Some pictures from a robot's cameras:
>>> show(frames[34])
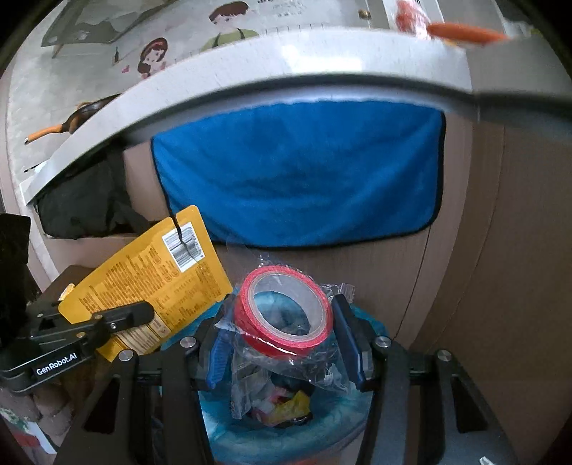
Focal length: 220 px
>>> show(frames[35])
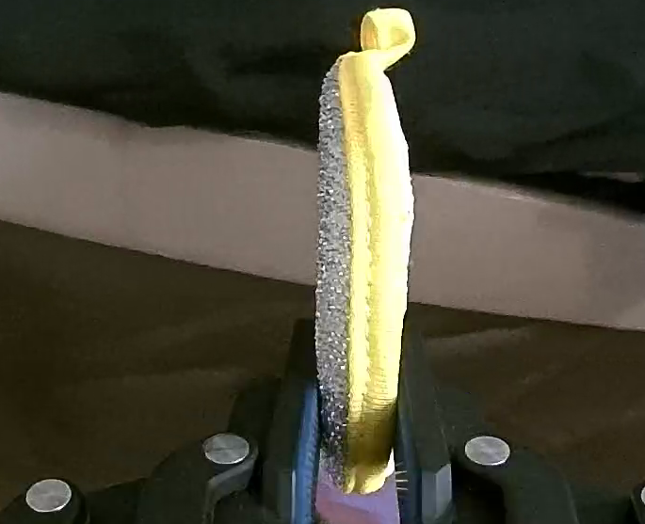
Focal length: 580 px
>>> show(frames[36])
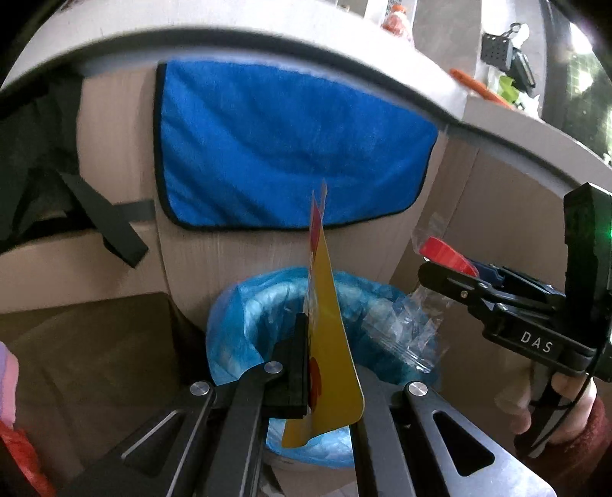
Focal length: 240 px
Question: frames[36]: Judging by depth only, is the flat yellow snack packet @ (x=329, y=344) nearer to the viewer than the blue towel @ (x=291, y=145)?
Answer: yep

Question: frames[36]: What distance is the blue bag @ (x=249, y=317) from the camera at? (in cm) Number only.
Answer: 25

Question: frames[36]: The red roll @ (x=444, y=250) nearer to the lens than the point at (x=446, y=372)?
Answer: yep

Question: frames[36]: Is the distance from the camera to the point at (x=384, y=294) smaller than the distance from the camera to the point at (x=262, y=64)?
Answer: nope

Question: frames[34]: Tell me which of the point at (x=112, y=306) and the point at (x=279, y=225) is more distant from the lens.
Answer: point at (x=279, y=225)

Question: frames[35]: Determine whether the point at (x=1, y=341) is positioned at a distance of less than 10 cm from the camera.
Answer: nope

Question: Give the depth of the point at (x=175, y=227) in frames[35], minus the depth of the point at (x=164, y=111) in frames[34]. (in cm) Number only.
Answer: 17

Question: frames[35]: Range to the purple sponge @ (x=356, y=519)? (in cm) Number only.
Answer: 24

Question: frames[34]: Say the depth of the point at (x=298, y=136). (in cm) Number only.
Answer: 21

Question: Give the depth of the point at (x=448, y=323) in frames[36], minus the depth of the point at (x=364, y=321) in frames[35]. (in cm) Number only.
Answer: 26

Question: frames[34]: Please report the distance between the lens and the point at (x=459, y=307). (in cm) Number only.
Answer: 21

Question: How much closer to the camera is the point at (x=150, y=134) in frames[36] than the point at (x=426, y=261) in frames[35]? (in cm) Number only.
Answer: 23

